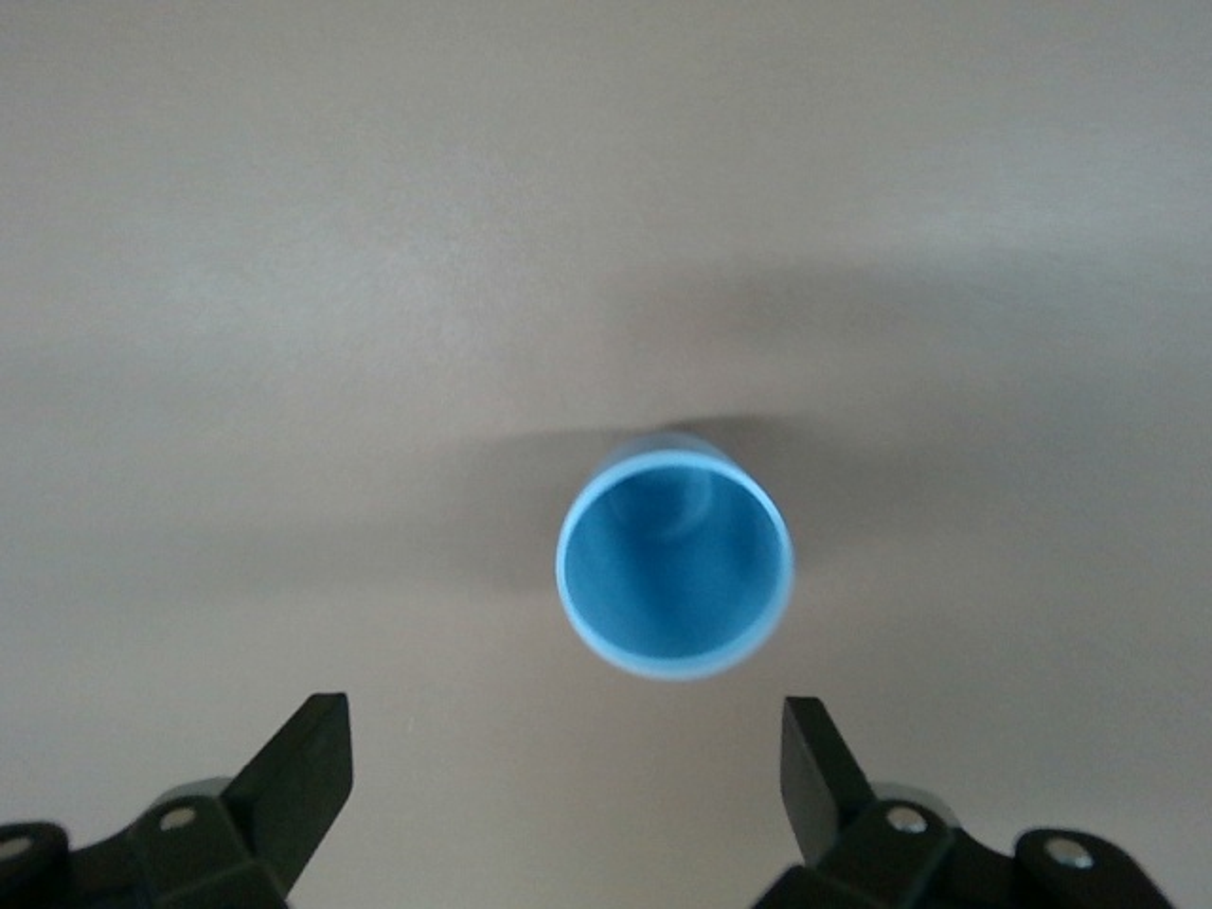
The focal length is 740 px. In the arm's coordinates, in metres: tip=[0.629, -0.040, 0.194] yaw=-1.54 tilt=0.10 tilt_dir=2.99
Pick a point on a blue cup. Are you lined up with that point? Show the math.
Blue cup: at (675, 563)
Going straight down, the gripper lands at: (584, 609)
Gap right in the image ≈ 0.036 m
Gap up in the image ≈ -0.012 m (measured parallel to the ground, though from here the point appears above the landing spot)
Image right, in the arm's axes = (cos(yaw), sin(yaw)) = (cos(-1.54), sin(-1.54)) = (0.031, -1.000)
Image up, in the arm's axes = (-sin(yaw), cos(yaw)) = (1.000, 0.031)
Move = gap right × image right + gap up × image up = 0.036 × (0.031, -1.000) + (-0.012) × (1.000, 0.031) = (-0.011, -0.036) m
Target = tip + move = (0.629, -0.040) + (-0.011, -0.036) = (0.618, -0.076) m
Distance to move = √((-0.011)² + (-0.036)²) = 0.038 m
Lined up (within 0.02 m)? 0.038 ≥ 0.02, so no
